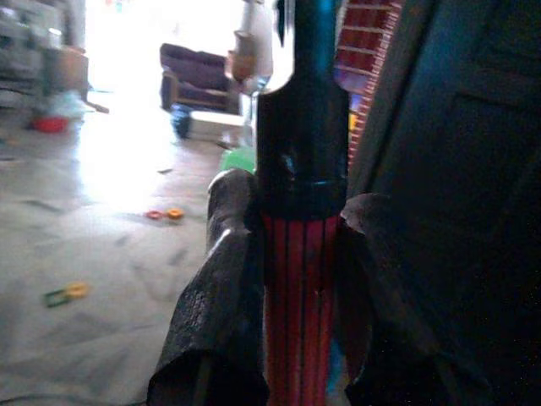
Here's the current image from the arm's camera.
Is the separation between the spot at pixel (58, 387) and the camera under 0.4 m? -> No
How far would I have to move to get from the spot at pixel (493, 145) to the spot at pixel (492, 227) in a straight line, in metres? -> Straight-line distance, the spot at pixel (493, 145) to the spot at pixel (492, 227): 0.217 m.
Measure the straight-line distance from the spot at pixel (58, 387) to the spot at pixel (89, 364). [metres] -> distance from the spot at pixel (58, 387) to the spot at pixel (89, 364) is roughly 0.090 m
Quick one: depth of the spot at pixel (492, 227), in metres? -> The depth of the spot at pixel (492, 227) is 0.909 m.
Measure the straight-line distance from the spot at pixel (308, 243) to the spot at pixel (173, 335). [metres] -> The Euclidean distance from the spot at pixel (308, 243) to the spot at pixel (173, 335) measures 0.037 m.
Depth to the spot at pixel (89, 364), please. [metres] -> The range from the camera to the spot at pixel (89, 364) is 0.963 m.
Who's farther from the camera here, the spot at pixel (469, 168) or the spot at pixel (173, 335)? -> Between the spot at pixel (469, 168) and the spot at pixel (173, 335), the one lying at greater depth is the spot at pixel (469, 168).
